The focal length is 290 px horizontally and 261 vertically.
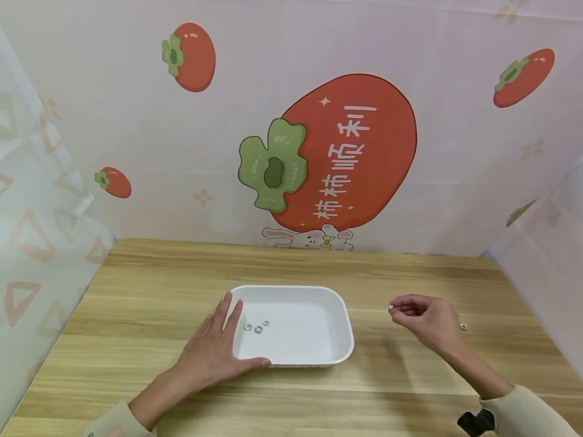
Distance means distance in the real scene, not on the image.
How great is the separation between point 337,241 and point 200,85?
0.504m

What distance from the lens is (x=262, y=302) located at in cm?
58.8

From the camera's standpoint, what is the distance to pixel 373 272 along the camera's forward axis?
71.8 centimetres

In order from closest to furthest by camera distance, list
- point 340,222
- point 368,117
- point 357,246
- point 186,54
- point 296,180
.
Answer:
1. point 186,54
2. point 368,117
3. point 296,180
4. point 340,222
5. point 357,246

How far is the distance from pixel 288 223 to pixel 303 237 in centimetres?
7.2

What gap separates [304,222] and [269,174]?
6.89 inches

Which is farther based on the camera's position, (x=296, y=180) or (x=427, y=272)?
(x=427, y=272)

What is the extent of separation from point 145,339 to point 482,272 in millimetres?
811

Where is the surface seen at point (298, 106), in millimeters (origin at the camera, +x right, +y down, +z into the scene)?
(12, -199, 460)

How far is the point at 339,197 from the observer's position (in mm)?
626

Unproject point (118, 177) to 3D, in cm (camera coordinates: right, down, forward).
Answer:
(-34.8, -9.2, 55.3)

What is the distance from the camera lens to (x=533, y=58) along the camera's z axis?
1.469 feet

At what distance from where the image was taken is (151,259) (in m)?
0.679

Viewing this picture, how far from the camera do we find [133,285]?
23.88 inches

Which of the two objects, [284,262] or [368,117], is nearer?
[368,117]

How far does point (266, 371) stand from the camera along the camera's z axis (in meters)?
0.519

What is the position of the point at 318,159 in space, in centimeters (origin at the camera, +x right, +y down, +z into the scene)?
(5.1, -12.3, 54.1)

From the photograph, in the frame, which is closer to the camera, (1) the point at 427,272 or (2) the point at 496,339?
(2) the point at 496,339

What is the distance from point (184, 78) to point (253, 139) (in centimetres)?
15.0

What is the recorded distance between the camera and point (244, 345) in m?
0.560

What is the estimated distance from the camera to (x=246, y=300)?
58.7 centimetres

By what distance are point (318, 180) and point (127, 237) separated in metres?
0.527

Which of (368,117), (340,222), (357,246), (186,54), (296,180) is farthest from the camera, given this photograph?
(357,246)
